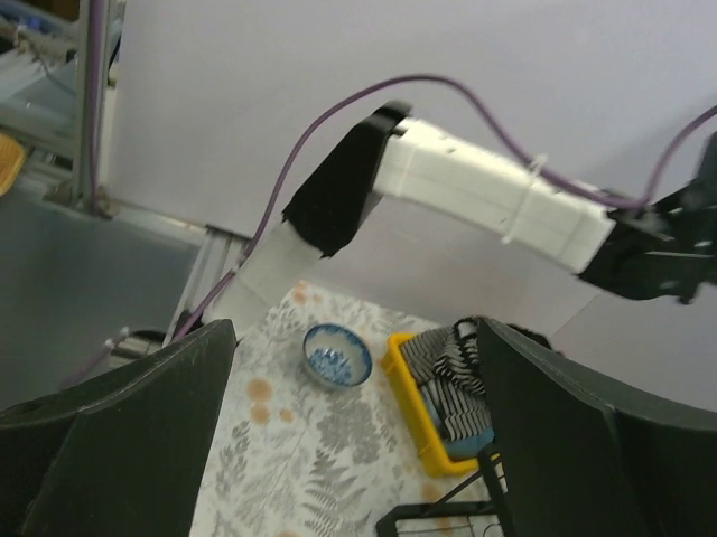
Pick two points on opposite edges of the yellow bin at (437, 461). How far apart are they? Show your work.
Physical size ≈ 23.7 cm
Edge pixels: (388, 340), (455, 474)
Apparent size = √((455 - 388)² + (474 - 340)²) = 150 px
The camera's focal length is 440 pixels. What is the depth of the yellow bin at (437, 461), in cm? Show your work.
Distance = focal length · physical size / apparent size = 440 · 23.7 / 150 = 69.5 cm
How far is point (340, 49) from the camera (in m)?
0.645
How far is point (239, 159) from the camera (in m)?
0.757
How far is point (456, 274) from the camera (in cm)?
94.4
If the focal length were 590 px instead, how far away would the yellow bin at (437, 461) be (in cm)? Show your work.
Distance = focal length · physical size / apparent size = 590 · 23.7 / 150 = 93.2 cm
